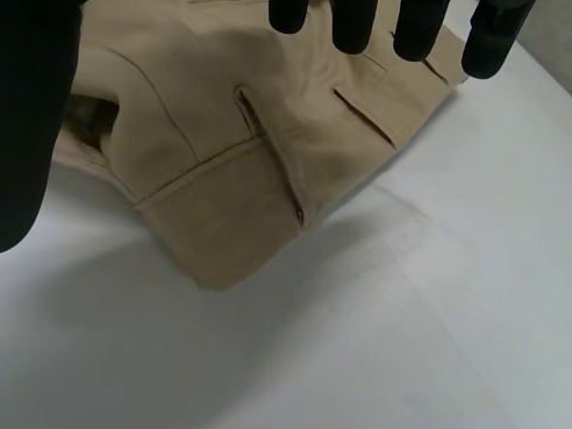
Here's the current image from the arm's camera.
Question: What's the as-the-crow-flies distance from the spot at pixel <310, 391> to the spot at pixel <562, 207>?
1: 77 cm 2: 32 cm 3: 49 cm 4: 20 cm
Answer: 2

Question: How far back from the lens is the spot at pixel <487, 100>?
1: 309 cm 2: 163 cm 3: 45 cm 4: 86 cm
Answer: 3

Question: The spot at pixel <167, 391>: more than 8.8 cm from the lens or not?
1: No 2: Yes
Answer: 2

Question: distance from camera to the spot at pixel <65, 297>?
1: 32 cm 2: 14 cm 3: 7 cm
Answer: 2

